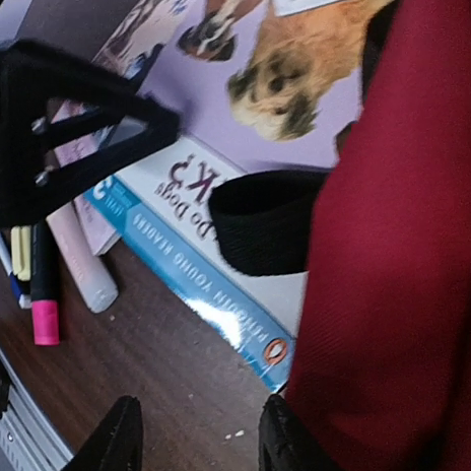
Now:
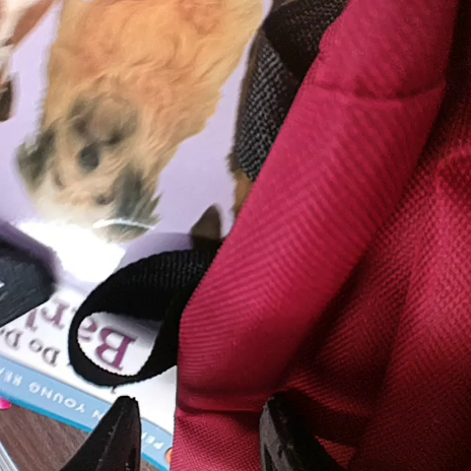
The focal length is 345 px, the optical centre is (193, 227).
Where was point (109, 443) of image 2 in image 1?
on the gripper
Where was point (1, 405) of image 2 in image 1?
[48, 342]
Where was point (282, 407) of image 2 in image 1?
on the gripper
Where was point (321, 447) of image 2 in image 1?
on the gripper
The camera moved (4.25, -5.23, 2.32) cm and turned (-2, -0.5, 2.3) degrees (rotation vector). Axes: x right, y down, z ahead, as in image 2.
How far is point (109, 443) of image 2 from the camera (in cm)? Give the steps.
Same point in image 1: it moves with the camera, so can't triangulate
Depth by eye ≈ 6.7 cm
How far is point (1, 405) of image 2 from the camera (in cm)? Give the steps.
Same point in image 1: (48, 342)
Lens distortion: too large to triangulate
Depth by eye ≈ 20.1 cm
